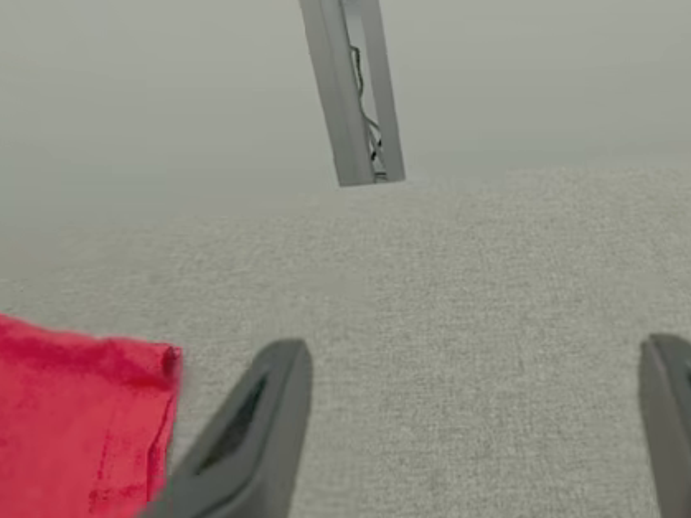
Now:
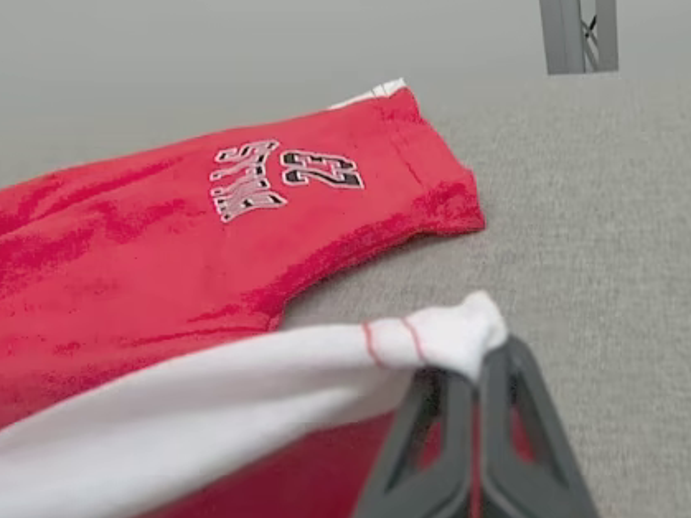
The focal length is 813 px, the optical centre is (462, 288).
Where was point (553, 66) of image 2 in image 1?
[342, 170]
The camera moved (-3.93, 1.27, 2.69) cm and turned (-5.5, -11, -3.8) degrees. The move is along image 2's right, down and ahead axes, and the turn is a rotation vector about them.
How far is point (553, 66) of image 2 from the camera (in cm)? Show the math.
Match in image 1: (342, 170)
Lens distortion: small
Corrected for the turn = (342, 170) rotated by (5.5, 11, 3.8) degrees = (509, 88)
Disparity in x = 509 - 553 = -44 px
Pixels from centre = 509 - 462 = 47 px
Depth = (focal length · move right - pixels from centre · move ahead) / disparity = (813 · (-3.93) - 47 · 2.69) / (-44) = (-3195.09 - 126.43) / (-44) = -3321.52 / (-44) = 75.5 cm
